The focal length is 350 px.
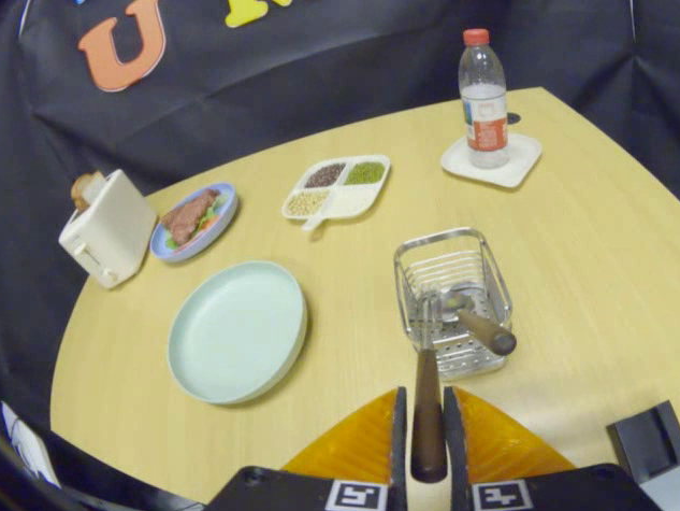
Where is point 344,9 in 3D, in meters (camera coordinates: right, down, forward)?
(-0.047, -0.685, 0.646)

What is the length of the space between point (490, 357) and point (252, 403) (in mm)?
249

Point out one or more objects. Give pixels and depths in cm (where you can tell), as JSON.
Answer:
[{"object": "holder", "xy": [454, 301], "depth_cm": 30.1}, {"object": "fork", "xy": [425, 383]}]

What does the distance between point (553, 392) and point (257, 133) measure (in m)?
0.96

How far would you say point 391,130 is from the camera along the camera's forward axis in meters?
0.69

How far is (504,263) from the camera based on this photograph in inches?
13.23

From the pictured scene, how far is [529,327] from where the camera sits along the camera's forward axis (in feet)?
0.89

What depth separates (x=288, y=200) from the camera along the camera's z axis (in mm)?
571

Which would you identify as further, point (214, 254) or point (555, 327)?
point (214, 254)

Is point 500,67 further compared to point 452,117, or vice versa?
point 452,117

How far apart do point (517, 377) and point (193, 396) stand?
34.0 centimetres

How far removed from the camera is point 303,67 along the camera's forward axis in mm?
772

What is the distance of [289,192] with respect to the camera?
0.62 metres

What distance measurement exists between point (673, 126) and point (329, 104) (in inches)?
36.77

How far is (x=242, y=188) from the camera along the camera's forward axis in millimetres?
721

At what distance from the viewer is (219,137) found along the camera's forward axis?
91.5cm

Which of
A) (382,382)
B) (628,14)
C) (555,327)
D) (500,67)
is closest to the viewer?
(555,327)

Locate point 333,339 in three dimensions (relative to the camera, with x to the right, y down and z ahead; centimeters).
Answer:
(-1.0, 10.1, 35.8)
